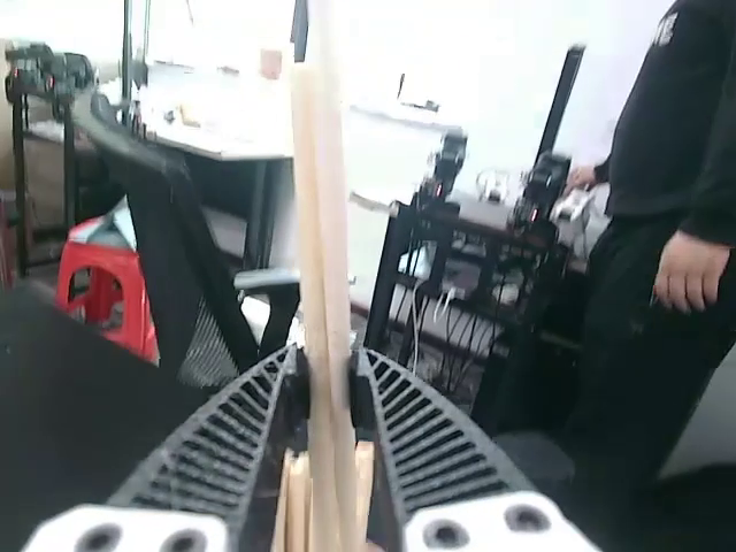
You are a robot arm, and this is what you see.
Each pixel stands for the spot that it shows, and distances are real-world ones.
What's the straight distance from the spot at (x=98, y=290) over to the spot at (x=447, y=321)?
109.4 cm.

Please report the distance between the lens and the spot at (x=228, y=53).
211.2 cm.

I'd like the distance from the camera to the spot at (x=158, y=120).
204.9 cm.

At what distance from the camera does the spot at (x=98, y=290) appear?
163.3 cm.

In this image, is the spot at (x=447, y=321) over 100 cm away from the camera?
Yep.

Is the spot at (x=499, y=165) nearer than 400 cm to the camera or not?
Yep.

